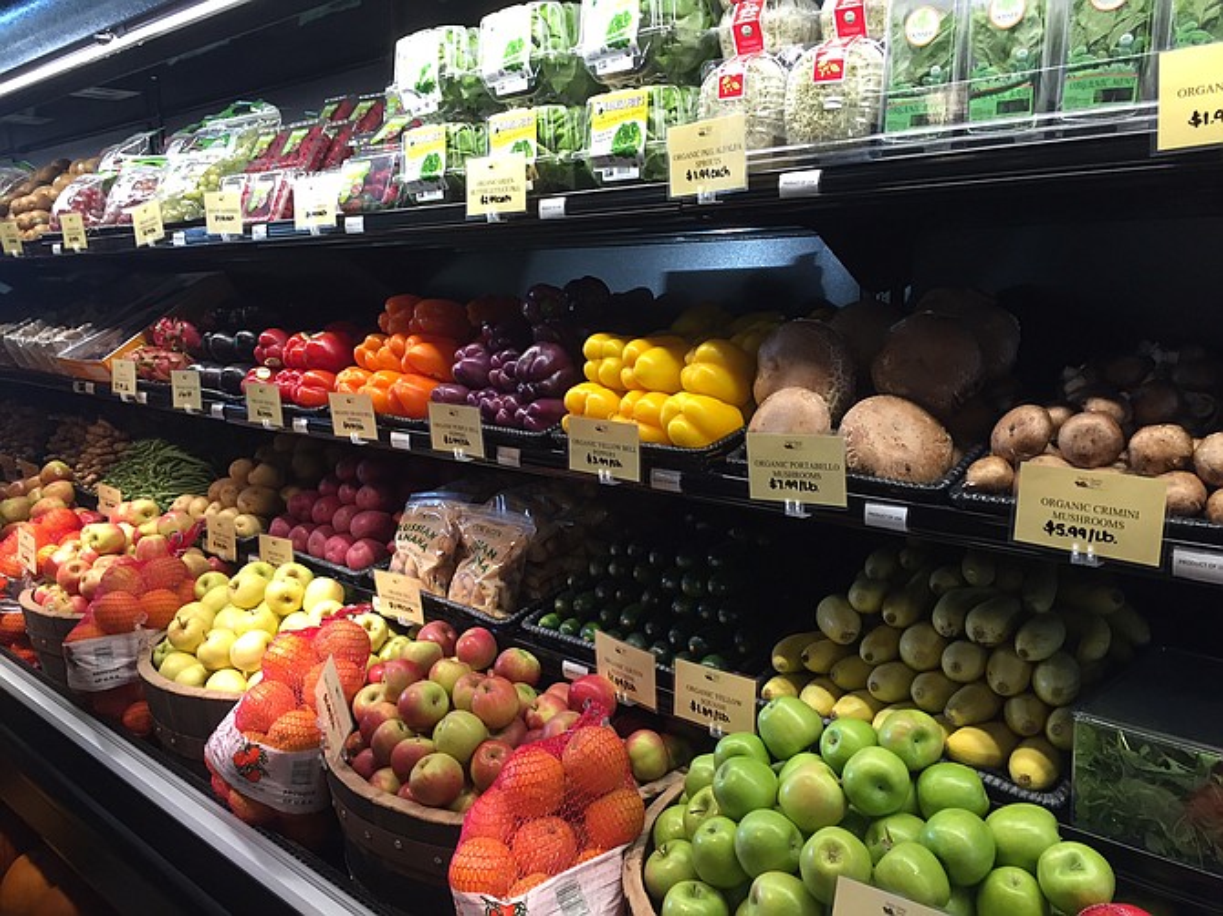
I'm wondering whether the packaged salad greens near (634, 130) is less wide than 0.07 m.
Nope.
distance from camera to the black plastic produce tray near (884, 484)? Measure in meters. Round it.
1.3 m.
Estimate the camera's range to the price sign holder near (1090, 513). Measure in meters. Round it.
1.2 m.
